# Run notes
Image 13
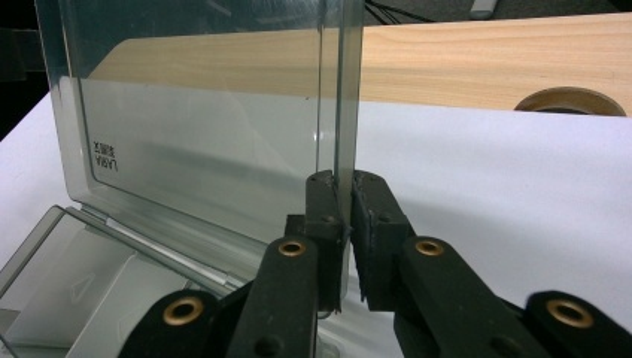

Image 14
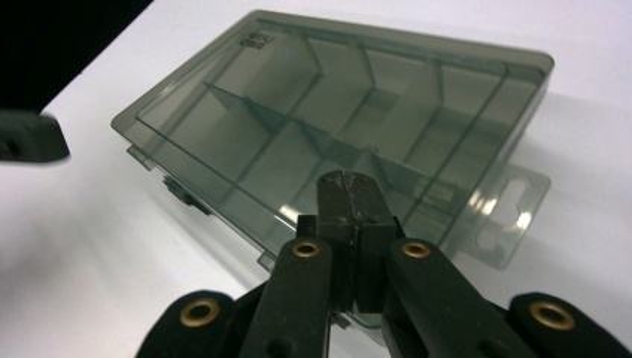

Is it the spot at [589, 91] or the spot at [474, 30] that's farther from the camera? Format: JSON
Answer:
{"estimate": "spot at [474, 30]"}
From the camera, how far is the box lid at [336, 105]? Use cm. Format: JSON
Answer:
{"estimate_cm": 20.3}
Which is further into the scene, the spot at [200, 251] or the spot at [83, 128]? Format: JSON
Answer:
{"estimate": "spot at [83, 128]"}
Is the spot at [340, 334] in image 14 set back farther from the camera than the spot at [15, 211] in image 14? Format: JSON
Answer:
{"estimate": false}
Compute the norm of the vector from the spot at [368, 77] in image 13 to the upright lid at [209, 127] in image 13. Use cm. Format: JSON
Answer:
{"estimate_cm": 13.2}
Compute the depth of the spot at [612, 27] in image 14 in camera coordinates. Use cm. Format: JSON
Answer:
{"estimate_cm": 17.6}
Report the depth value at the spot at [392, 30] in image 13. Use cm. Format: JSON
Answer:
{"estimate_cm": 25.9}
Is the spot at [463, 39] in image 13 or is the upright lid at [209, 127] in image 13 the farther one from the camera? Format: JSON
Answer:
{"estimate": "spot at [463, 39] in image 13"}
